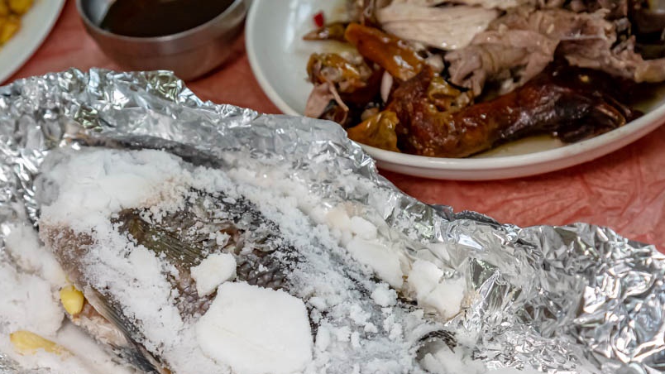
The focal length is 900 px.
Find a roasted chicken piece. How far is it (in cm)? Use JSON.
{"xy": [504, 114], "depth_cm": 56.6}
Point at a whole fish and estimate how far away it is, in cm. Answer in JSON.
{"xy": [265, 255], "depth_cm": 50.3}
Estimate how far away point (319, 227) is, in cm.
52.9
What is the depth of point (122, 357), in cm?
51.0
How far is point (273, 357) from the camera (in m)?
0.471
